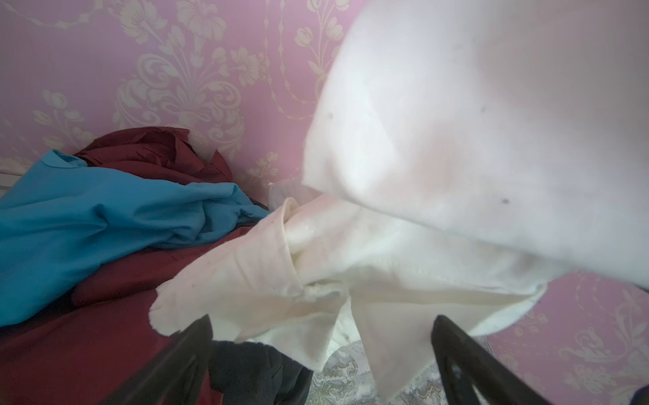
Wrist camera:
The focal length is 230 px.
**Could you work out how far sideways the hand needs to shift to line up with the cloth near column 82, row 215? Use m. Roughly is fine. Digits only. Count right as positive.**
-0.22

**Along the approach axis, how far is the cloth near column 82, row 215 ahead of the jaws? Use m. Roughly is fine. Digits only.**
0.13

